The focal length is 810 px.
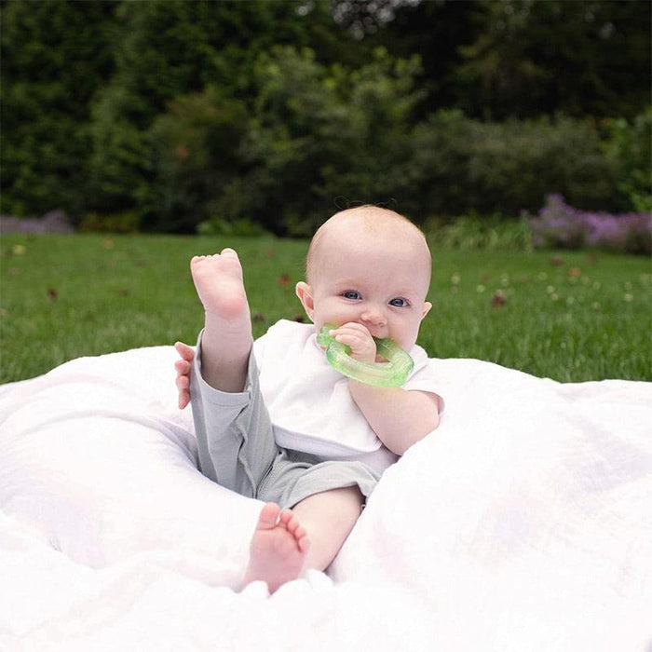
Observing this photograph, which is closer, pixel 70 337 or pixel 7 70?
pixel 70 337

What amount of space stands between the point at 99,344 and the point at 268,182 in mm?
10563

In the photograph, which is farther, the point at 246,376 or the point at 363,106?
the point at 363,106

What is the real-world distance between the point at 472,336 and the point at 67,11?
662 inches

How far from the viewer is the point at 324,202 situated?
14523 mm

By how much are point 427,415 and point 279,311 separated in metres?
3.21

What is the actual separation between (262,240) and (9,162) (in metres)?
7.71

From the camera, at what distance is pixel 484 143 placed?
1346 centimetres

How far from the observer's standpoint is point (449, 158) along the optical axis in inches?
547

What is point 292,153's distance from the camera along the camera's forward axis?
557 inches

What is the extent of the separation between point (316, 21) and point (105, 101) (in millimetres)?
5033

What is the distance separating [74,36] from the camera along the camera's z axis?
18.3 m

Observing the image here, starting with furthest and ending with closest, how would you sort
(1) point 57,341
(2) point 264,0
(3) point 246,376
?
(2) point 264,0
(1) point 57,341
(3) point 246,376

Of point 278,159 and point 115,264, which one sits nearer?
point 115,264

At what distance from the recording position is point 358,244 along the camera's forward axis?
2.16 meters

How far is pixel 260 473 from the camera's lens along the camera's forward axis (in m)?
2.19

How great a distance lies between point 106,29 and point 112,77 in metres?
1.06

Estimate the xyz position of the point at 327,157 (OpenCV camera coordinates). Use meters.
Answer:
(0.02, -2.98, 14.36)

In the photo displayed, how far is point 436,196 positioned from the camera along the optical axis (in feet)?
46.2

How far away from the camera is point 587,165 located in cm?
1305

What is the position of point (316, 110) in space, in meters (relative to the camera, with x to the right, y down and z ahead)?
(-0.17, -3.82, 14.34)

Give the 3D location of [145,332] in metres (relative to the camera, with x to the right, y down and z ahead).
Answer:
(-1.02, 0.04, 4.57)

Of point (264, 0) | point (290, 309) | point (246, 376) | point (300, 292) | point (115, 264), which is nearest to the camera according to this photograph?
point (246, 376)
